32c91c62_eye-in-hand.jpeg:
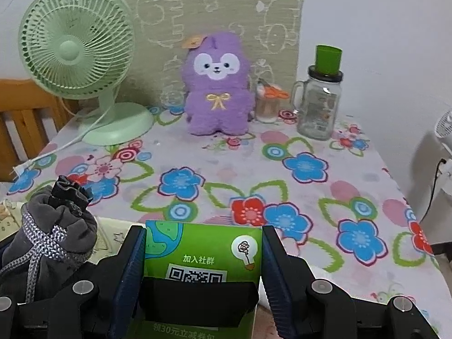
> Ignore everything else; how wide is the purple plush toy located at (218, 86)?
Somewhere near 5.1 inches.
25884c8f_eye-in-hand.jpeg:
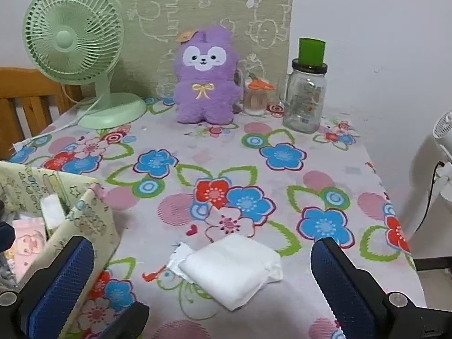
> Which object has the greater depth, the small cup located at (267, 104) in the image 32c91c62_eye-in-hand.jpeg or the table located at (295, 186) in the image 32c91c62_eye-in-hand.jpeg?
The small cup is farther.
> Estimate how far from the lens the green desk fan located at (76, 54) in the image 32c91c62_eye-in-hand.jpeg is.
Roughly 15.6 inches from the viewpoint.
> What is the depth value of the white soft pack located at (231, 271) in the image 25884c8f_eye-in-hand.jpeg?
Looks like 9.3 inches.
